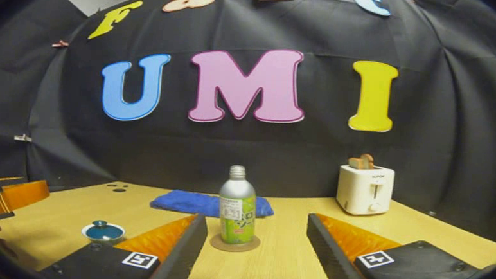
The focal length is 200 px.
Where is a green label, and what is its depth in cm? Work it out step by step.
Pixel: (237, 213)
Opposite edges: (220, 219), (254, 219)
Size in the image = 254 - 220 = 34 px
Physical size ~ 6.3 cm
Depth = focal length * physical size / size in the image = 200 * 6.3 / 34 = 37.1 cm
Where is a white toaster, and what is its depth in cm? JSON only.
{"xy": [365, 189], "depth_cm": 46.7}
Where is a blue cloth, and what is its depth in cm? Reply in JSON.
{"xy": [191, 203], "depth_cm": 55.7}
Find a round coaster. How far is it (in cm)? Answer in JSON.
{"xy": [234, 248], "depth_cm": 33.8}
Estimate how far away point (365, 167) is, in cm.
54.1
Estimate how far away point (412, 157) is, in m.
0.60
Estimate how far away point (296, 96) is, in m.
0.63
